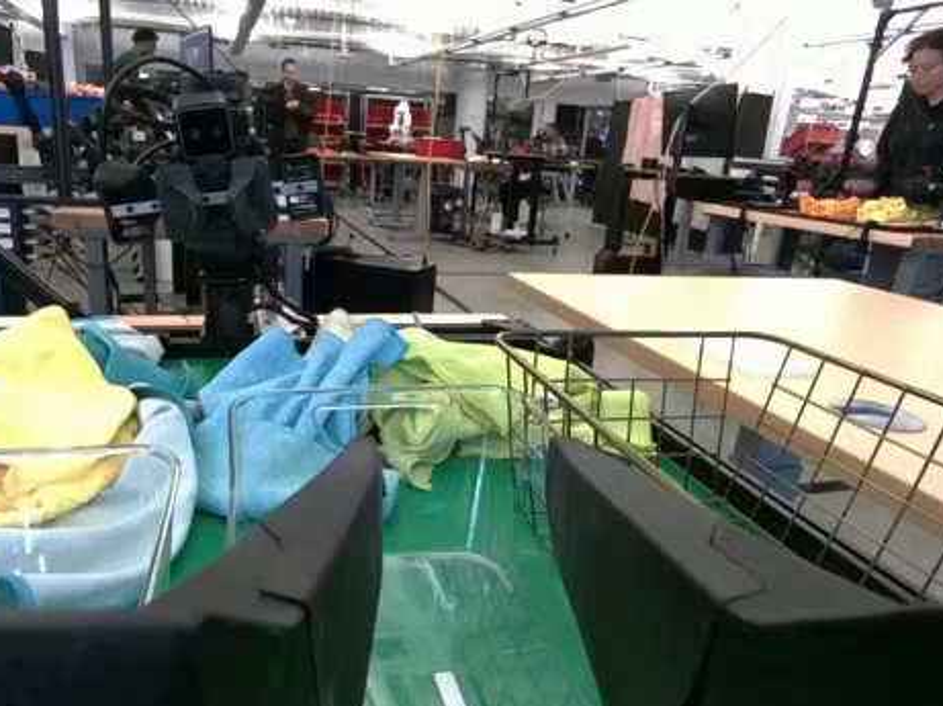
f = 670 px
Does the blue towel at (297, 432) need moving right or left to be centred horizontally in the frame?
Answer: Right.
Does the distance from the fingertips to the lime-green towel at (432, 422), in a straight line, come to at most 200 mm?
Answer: No.
